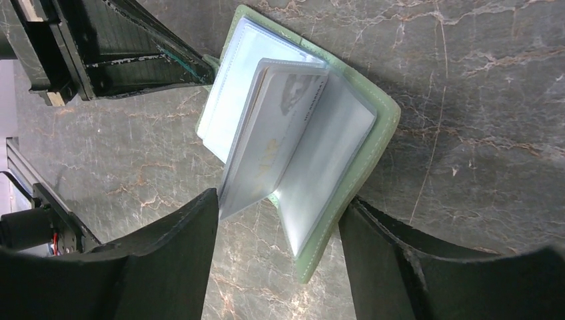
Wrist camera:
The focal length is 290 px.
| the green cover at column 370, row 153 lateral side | right |
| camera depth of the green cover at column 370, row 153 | 12.8 cm |
